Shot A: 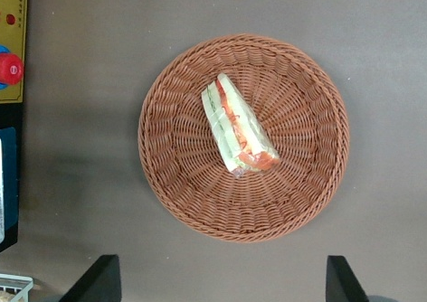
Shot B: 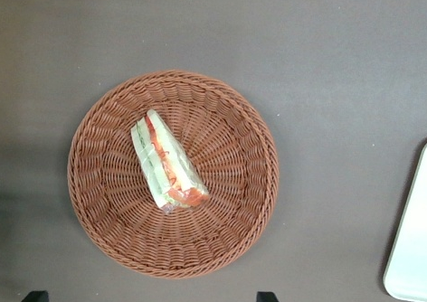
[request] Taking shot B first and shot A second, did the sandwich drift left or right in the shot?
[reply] Right.
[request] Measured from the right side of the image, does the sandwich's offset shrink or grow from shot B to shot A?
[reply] Shrink.
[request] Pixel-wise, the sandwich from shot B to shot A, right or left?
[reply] Right.
